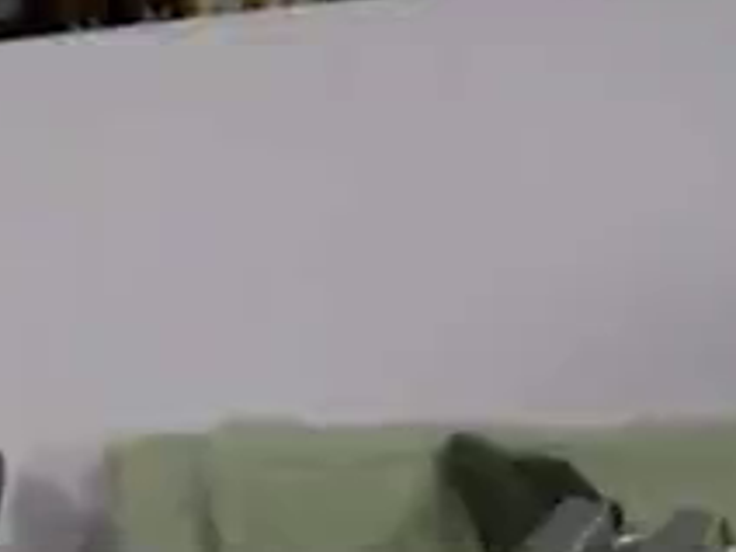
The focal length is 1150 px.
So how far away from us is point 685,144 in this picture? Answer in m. 0.336 m
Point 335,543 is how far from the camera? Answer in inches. 9.0 in
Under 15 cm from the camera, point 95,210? no
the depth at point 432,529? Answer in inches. 9.2 in
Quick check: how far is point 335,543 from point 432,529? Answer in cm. 1.9 cm
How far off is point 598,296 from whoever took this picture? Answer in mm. 286 mm
